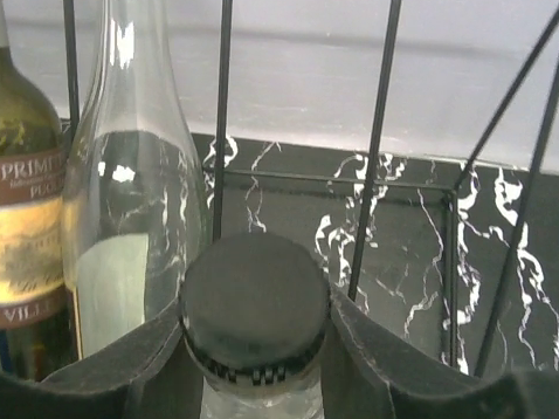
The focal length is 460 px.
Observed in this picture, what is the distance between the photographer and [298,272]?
12.2 centimetres

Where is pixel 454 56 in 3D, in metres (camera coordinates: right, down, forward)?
(0.126, -0.110, 0.337)

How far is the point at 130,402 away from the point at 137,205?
181 mm

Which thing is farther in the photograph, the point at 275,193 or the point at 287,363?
the point at 275,193

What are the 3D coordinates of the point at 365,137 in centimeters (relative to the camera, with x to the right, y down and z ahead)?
(7.8, -6.5, 42.4)

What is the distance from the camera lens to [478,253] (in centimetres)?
37.9

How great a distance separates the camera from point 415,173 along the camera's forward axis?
41.4 cm

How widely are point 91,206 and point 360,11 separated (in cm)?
21.8

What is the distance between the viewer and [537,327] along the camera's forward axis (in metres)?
0.350

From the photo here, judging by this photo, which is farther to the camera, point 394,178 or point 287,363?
point 394,178

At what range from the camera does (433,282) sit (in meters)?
0.368

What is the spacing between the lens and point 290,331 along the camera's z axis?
0.115 m

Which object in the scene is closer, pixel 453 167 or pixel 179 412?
pixel 179 412

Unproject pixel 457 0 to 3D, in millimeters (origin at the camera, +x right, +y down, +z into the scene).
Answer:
(114, -133, 300)

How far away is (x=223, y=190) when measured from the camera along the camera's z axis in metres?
0.410

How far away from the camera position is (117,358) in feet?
0.268

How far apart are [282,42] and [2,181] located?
215 mm

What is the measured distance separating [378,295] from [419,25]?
0.199 metres

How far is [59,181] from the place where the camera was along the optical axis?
261 mm

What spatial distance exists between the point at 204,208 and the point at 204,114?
0.645 ft

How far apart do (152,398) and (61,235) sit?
21.3cm

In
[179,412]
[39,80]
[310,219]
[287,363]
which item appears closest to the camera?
[179,412]

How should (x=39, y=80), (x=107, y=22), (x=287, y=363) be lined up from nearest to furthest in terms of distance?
1. (x=287, y=363)
2. (x=107, y=22)
3. (x=39, y=80)
